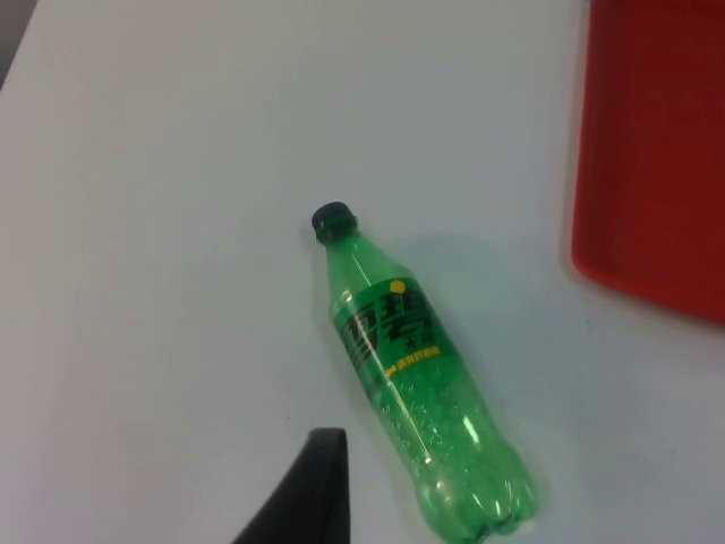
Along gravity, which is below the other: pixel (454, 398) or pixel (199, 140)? pixel (199, 140)
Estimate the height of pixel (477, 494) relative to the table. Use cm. 4
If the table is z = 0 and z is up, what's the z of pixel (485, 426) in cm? 4
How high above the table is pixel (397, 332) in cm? 5
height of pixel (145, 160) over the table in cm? 0
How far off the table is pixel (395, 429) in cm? 4
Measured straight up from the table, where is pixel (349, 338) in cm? 4
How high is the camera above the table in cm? 42
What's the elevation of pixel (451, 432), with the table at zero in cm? 5
